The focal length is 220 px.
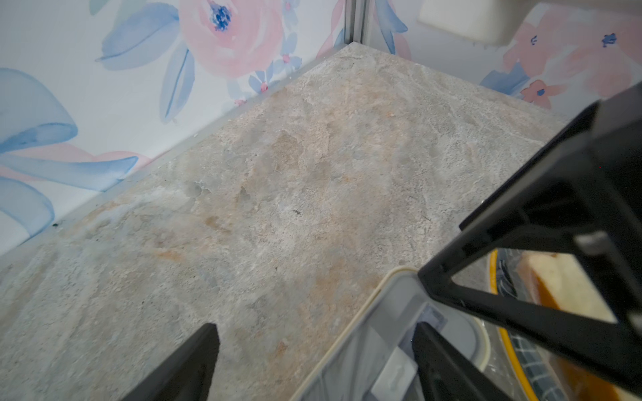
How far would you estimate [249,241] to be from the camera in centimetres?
19.7

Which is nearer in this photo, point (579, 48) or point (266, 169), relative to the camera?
point (266, 169)

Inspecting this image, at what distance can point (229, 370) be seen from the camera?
14.9 cm

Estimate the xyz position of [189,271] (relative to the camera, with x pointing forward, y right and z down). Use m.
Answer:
(0.186, -0.105, 0.052)

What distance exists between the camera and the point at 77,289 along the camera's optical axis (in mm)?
182

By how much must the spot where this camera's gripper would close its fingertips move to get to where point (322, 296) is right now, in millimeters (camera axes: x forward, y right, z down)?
(75, 4, 16)

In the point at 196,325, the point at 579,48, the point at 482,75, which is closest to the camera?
the point at 196,325

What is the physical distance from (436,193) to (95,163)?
13.96 inches

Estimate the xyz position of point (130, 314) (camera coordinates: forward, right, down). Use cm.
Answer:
(17.0, -14.1, 7.8)

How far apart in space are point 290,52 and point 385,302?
0.376 meters

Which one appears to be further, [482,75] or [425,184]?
[482,75]

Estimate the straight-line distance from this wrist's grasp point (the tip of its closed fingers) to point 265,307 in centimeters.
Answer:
8.5

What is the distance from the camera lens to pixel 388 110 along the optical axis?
284 millimetres

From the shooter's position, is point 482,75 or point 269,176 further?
point 482,75

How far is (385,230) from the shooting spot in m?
0.197

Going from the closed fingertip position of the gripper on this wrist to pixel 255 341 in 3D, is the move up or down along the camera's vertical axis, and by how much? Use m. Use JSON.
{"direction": "down", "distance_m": 0.040}

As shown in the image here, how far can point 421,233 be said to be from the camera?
0.635 ft

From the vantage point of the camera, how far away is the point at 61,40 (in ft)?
0.613

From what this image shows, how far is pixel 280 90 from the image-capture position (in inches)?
12.74

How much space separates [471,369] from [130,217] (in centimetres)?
27.4

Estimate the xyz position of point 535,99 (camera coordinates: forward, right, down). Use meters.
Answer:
(0.321, 0.313, -0.140)

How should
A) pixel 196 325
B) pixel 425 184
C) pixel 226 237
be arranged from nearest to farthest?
pixel 196 325 < pixel 226 237 < pixel 425 184

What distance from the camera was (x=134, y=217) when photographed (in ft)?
0.711

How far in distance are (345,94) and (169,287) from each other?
0.287 m

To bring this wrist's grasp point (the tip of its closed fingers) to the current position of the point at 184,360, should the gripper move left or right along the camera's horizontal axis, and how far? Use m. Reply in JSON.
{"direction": "left", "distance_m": 0.042}

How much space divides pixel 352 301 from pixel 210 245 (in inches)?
5.06

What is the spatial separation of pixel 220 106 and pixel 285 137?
4.76 inches
